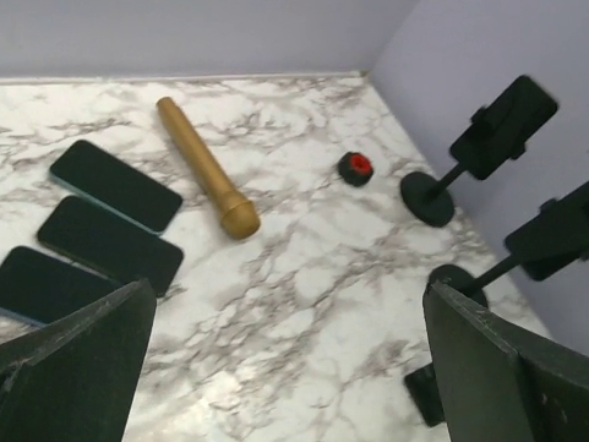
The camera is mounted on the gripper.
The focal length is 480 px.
Pick the farther one: the spot at pixel <470, 145> or the spot at pixel <372, 77>. The spot at pixel <372, 77>
Tell me how far into the scene the spot at pixel <276, 304> sits, measured from the camera. 0.592 metres
Can you tell how far the spot at pixel <377, 206> is from the camera? 0.780 metres
How far does the spot at pixel <241, 15> lie from the point of view of this shot? 0.722 metres
For this image, determine the depth of the spot at pixel <336, 187>. 0.761 metres
distance from camera to the spot at pixel <235, 164>? 0.697 metres
Any idea how far the spot at pixel <372, 77> is from the spot at pixel <241, 15>? 0.390 metres
Calculate the distance from the spot at pixel <235, 164> to the spot at pixel <377, 206>. 0.242 metres
